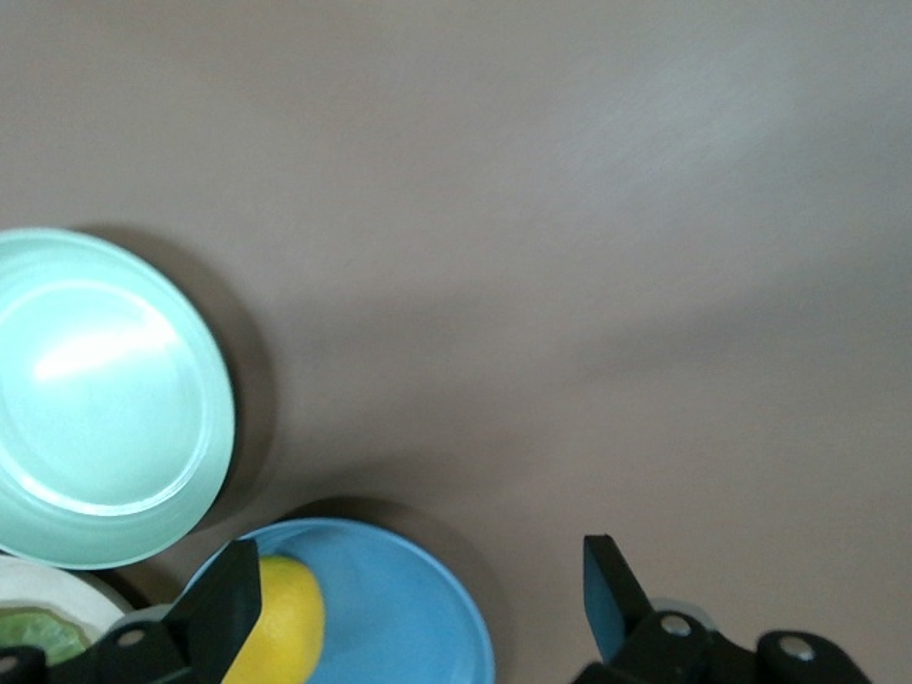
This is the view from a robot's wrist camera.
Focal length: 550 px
Give the coordinates of the lemon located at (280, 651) relative to where the fingertips meet when the gripper is closed, in inches, camera axes x right, y down, z forward. (-3.3, 4.1, 5.0)
